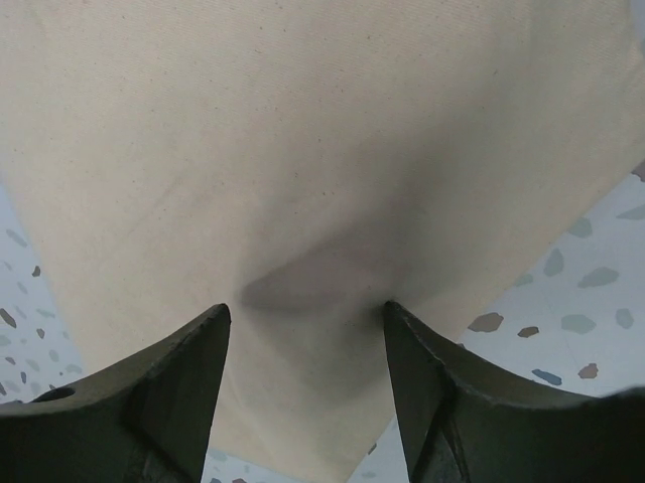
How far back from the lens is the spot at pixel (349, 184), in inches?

I'd estimate 5.5 in.

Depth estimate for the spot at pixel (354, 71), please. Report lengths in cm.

Estimated at 12.5 cm.

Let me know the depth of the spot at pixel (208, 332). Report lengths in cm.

Estimated at 12.0 cm.

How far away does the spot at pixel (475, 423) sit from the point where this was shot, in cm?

It's 6.4 cm away.

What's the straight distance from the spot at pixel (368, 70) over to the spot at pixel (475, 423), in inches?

About 4.1 in.

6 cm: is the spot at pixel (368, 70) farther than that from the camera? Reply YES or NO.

YES

